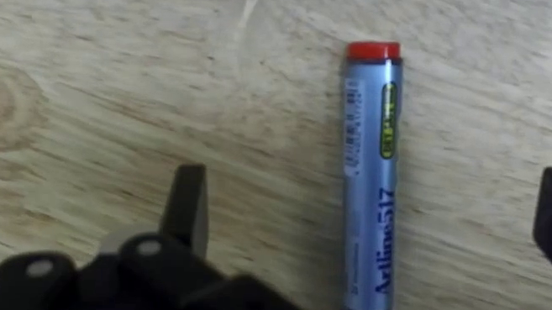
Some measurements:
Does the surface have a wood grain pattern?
Yes, it does.
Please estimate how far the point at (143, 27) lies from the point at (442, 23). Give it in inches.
4.0 inches.
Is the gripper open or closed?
It looks open.
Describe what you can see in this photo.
An Artline 517 marker with a silvery blue body and a red end lies on a light wood-grain surface. Black parts of a gripper show at the lower left and at the right edge. The photo is slightly blurry.
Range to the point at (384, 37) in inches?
8.2 inches.
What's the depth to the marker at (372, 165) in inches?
7.8 inches.
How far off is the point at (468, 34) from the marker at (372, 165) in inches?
2.3 inches.
